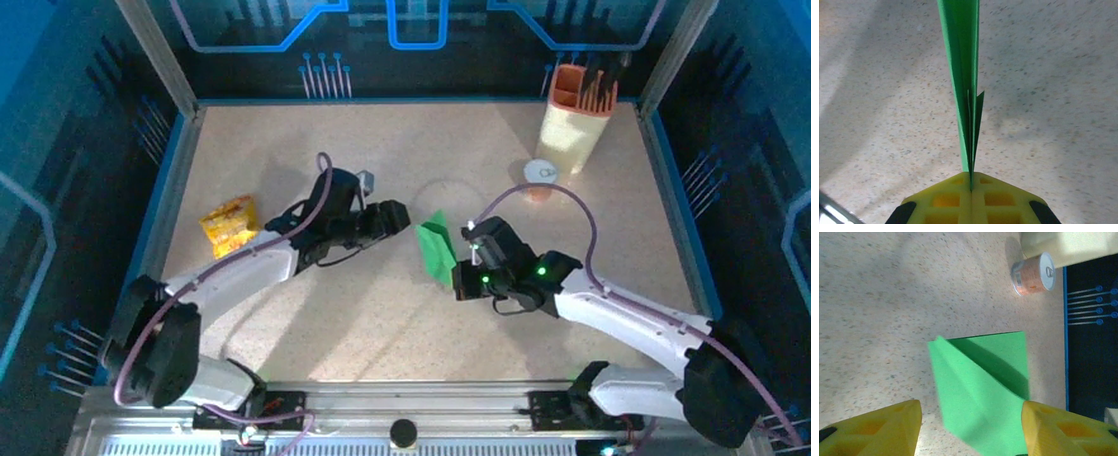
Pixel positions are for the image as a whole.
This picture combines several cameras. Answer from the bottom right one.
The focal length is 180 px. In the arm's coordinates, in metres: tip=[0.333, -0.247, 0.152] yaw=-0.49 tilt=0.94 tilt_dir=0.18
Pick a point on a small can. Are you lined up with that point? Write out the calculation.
Small can: at (1034, 274)
Spot straight below the gripper: (873, 380)
Offset right in the image ~ 0.265 m
Offset up in the image ~ 0.183 m
Image right, in the arm's axes = (cos(yaw), sin(yaw)) = (cos(-0.49), sin(-0.49)) = (0.882, -0.471)
Image up, in the arm's axes = (-sin(yaw), cos(yaw)) = (0.471, 0.882)
Move = offset right * image right + offset up * image up = 0.265 * (0.882, -0.471) + 0.183 * (0.471, 0.882) = (0.320, 0.037) m
Goal = tip + move = (0.333, -0.247) + (0.320, 0.037) = (0.653, -0.210) m
Length of the move = sqrt(0.320**2 + 0.037**2) = 0.322 m
Lined up (within 0.02 m)? 0.322 >= 0.02, so no
